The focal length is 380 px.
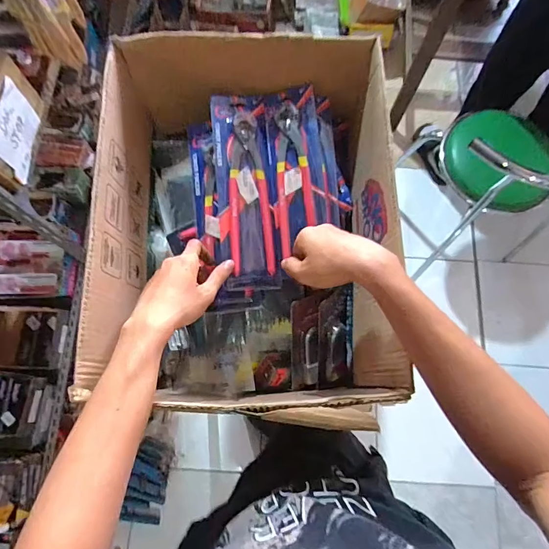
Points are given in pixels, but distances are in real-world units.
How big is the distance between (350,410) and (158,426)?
110.4 centimetres

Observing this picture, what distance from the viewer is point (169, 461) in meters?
1.301

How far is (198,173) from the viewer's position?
543mm

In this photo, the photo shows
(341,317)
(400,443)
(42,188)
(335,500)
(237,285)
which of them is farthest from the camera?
(400,443)

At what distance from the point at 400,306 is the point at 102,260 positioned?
0.321m

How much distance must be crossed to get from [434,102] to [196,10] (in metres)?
1.312

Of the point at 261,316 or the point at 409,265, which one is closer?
the point at 261,316

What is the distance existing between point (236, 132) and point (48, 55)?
1.739 ft

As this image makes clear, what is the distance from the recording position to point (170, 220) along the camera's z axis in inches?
22.25

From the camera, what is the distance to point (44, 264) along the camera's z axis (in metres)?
0.926

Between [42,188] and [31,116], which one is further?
[42,188]

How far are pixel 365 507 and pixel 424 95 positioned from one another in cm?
225.5

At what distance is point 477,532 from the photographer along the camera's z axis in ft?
4.071

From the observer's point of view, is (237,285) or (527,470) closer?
(527,470)

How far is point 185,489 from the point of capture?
1.303 metres

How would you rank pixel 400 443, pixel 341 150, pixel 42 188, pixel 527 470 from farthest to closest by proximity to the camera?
pixel 400 443, pixel 42 188, pixel 341 150, pixel 527 470

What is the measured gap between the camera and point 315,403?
37.7cm

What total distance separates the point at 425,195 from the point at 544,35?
0.618 metres

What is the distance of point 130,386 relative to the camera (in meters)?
0.344

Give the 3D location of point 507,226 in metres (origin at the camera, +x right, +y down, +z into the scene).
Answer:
(0.859, -0.178, 1.414)

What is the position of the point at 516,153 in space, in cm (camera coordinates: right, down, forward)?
(75.9, -38.0, 120.3)

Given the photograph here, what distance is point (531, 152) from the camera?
1216 millimetres

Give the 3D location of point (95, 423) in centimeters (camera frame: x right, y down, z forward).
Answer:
(-15.1, 12.5, 32.4)
